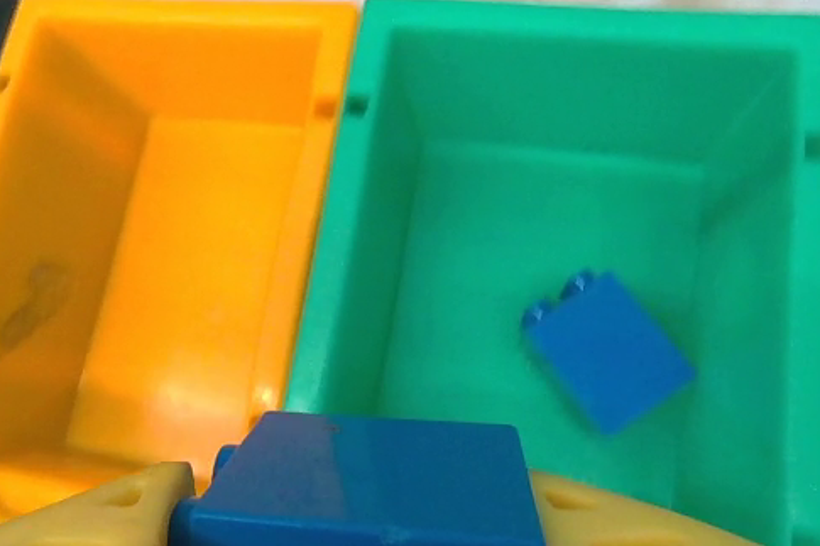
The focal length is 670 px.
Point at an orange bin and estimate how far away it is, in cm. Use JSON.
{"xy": [102, 330], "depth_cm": 27.1}
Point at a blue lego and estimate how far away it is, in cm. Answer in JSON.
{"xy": [338, 531], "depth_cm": 7.0}
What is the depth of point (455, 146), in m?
0.25
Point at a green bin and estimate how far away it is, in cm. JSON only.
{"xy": [526, 144], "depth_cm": 24.1}
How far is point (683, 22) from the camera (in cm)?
16.8
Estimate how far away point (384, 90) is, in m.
0.19
